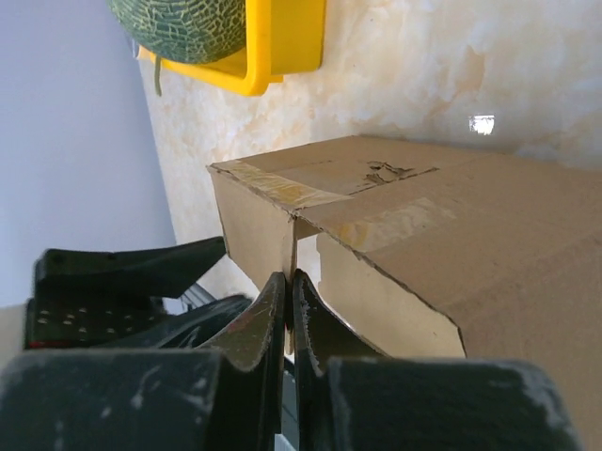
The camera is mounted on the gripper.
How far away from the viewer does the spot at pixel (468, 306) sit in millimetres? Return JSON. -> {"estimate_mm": 79}
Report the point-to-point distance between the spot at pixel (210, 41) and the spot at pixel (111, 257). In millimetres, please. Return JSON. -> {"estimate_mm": 166}
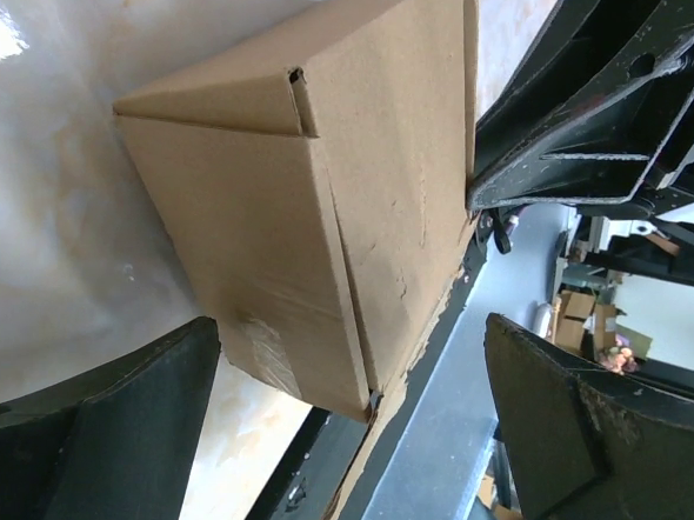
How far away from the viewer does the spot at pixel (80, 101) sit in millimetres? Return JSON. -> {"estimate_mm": 118}
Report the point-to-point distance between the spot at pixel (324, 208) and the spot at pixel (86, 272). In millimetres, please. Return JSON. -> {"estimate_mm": 77}
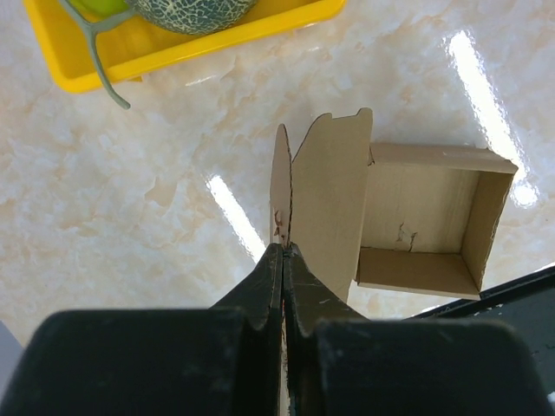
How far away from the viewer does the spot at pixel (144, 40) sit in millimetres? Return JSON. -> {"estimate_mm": 315}
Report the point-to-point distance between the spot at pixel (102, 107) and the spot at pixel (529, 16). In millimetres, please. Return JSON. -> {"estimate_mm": 389}
